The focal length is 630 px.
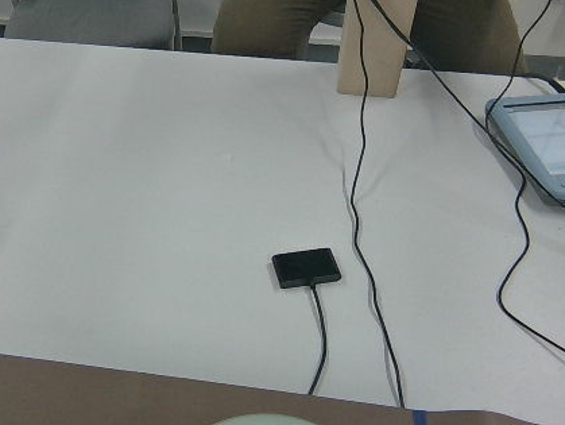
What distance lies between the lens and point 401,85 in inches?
41.26

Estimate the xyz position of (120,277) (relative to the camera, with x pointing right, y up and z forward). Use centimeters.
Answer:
(-19.0, -7.6, 72.2)

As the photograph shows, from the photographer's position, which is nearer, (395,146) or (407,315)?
(407,315)

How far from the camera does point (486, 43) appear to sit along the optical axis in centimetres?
119.7

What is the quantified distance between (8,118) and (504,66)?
0.886 metres

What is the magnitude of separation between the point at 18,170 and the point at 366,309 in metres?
0.504

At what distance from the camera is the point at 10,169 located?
0.841 m

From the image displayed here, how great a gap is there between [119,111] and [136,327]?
406 millimetres

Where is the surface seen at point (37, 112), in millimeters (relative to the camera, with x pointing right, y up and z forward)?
(-380, 155, 938)

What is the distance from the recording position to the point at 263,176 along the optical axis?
869mm

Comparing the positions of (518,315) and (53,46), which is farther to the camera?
(53,46)

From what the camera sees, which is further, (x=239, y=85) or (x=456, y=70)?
(x=456, y=70)

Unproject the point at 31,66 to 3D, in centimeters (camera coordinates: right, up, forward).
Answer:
(-42.5, 24.8, 102.6)

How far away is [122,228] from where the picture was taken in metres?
0.777

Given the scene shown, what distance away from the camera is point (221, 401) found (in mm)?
509

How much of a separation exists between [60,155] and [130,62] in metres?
0.261

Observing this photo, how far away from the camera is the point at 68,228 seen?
76.9 cm

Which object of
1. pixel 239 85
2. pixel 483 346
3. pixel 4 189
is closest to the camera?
pixel 483 346

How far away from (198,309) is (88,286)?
133 mm

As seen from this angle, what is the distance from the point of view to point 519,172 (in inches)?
35.82

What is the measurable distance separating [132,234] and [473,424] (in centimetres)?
44.9

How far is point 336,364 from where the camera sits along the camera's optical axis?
66.4cm

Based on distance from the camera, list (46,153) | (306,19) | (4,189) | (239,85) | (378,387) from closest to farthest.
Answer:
(378,387), (4,189), (46,153), (239,85), (306,19)
